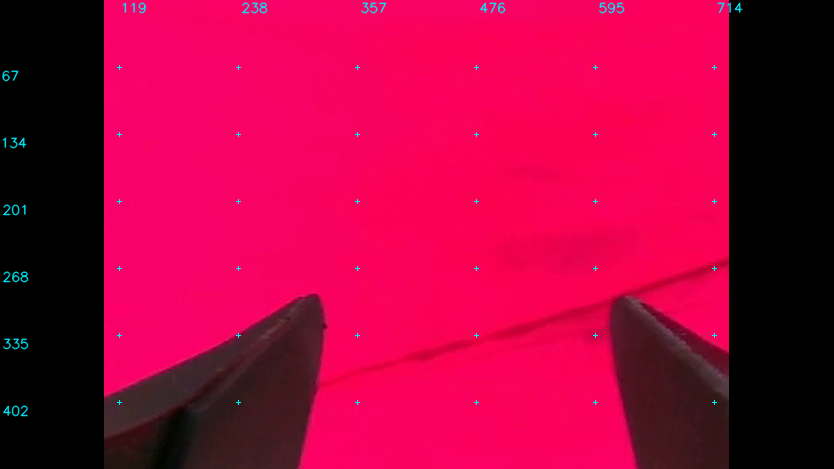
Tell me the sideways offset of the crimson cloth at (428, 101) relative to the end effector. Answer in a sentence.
It comes to 1.5 centimetres left.
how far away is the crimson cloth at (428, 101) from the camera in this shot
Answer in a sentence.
The depth is 23.4 centimetres.
